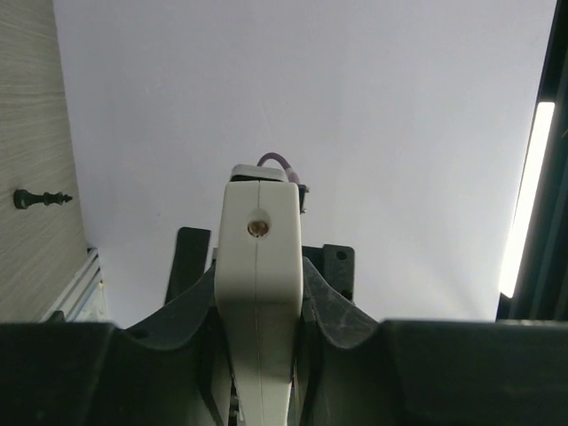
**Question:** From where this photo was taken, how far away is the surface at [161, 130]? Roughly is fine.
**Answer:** Looks like 70 centimeters.

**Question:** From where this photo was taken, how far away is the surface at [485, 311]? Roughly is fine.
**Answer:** Looks like 98 centimeters.

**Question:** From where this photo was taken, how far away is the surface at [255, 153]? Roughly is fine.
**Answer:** Looks like 75 centimeters.

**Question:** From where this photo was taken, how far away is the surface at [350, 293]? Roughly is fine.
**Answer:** Looks like 25 centimeters.

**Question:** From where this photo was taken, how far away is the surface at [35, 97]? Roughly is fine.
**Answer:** Looks like 52 centimeters.

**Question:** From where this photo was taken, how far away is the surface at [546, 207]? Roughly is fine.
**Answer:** Looks like 226 centimeters.

